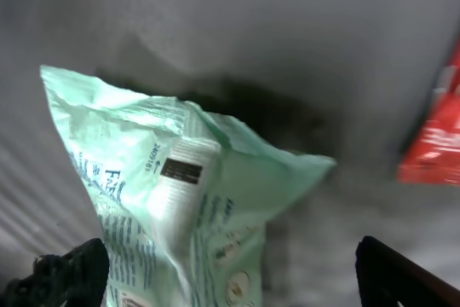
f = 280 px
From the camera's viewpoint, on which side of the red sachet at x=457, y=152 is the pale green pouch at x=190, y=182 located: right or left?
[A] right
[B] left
B

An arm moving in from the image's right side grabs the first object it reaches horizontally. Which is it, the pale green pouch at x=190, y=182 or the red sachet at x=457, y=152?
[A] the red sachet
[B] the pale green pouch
A

